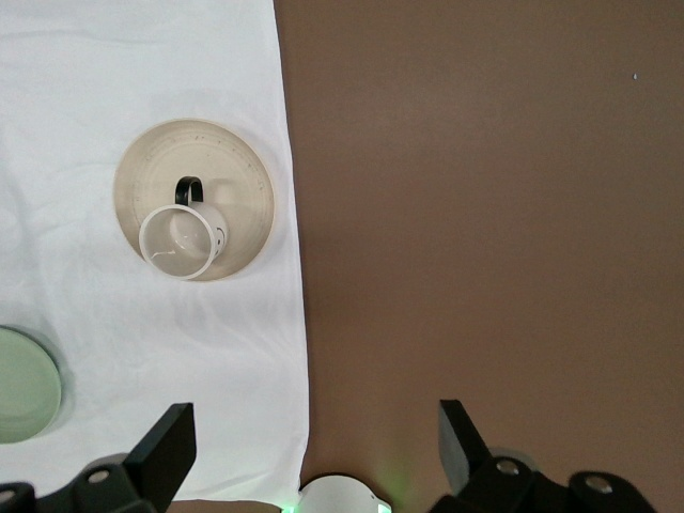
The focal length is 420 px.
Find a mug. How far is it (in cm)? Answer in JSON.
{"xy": [182, 237], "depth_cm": 59.8}
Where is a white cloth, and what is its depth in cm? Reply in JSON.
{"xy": [96, 72], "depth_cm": 55.6}
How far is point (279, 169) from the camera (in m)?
0.580
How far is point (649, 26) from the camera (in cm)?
53.6
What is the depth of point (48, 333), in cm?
63.7
